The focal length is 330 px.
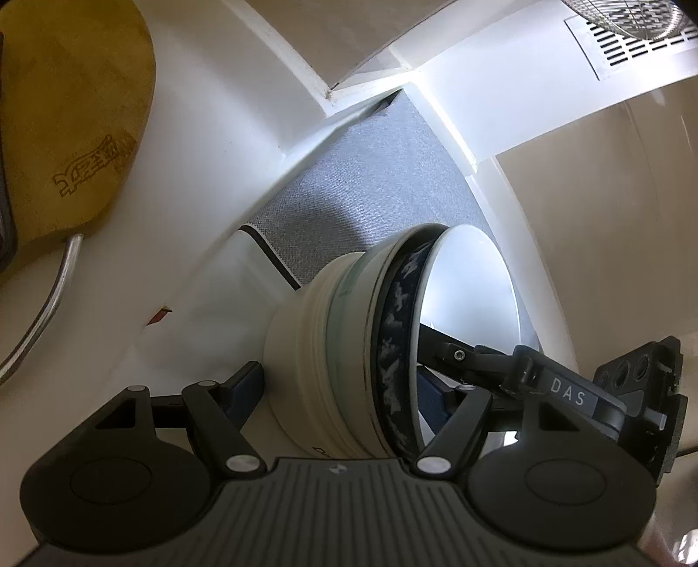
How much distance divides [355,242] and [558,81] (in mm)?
316

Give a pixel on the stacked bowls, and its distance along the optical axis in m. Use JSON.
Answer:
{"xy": [349, 371], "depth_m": 0.118}

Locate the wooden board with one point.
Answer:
(74,118)

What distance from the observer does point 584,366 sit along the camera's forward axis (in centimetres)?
69.8

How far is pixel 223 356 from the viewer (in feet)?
0.523

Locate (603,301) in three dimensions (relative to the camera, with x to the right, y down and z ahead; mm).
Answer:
(571, 29, 553)

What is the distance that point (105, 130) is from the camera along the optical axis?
0.125 meters

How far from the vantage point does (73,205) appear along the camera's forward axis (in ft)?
0.366

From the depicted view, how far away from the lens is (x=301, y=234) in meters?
0.212

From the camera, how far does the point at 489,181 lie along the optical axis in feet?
1.668

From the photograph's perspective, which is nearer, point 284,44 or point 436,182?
point 284,44

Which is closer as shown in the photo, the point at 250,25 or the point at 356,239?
the point at 250,25

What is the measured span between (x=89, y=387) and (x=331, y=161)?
22.4 cm

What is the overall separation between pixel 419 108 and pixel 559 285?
0.480 meters

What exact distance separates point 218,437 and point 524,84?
1.396ft

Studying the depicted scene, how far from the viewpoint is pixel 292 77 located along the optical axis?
0.180 m

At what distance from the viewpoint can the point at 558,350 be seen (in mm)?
662

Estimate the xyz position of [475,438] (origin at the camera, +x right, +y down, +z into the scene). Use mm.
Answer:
(33, 37, 70)

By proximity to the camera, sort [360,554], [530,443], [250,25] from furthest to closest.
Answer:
[250,25], [530,443], [360,554]
